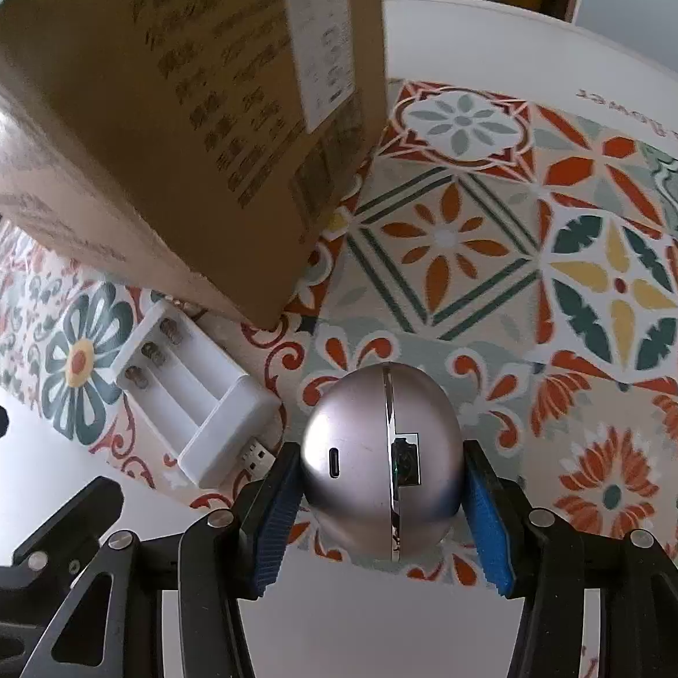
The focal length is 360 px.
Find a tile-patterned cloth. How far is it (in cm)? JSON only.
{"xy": [630, 341], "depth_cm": 13.5}
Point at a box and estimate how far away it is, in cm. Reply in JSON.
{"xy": [173, 124], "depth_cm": 5.4}
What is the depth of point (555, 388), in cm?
13.2
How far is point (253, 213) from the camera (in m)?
0.10
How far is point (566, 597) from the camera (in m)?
0.05
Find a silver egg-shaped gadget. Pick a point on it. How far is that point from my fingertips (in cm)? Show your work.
Where the fingertips would meet: at (383, 457), depth ≈ 12.9 cm
Silver egg-shaped gadget: at (382, 461), depth ≈ 9.6 cm
Ahead = object depth - fingertip depth = 9.6 - 12.9 = -3.3 cm
Right of the fingertips ≈ 0.0 cm
Down from the fingertips ≈ -0.8 cm
Straight-line distance = sqrt(ahead^2 + right^2 + down^2) = sqrt((-3.3)^2 + 0.0^2 + (-0.8)^2) = 3.4 cm
